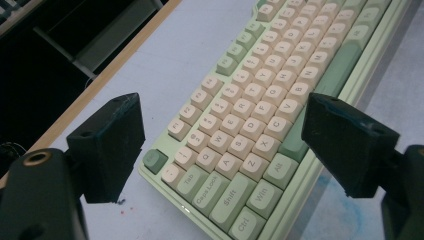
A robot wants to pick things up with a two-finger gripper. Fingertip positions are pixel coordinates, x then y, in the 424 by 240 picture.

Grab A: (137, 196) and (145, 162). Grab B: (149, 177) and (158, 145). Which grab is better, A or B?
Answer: B

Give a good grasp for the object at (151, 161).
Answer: [[142, 179], [166, 142]]

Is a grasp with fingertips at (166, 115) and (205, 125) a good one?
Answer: Yes

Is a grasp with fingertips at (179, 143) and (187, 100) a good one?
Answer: No

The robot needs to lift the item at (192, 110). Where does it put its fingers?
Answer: [[173, 114], [196, 125]]

